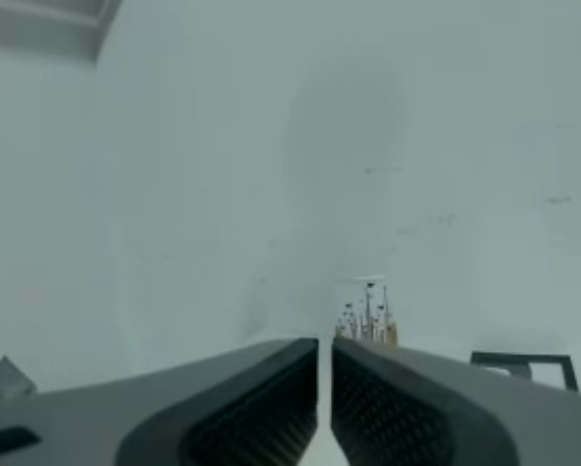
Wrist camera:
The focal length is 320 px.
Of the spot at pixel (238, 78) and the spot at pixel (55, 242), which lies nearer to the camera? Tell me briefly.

Should be the spot at pixel (238, 78).

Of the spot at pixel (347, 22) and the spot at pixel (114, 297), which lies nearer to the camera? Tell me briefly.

Should be the spot at pixel (347, 22).

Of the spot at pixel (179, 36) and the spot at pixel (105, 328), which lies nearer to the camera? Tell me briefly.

Should be the spot at pixel (179, 36).

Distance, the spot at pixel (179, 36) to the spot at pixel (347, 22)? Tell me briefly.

44.2 cm or so.

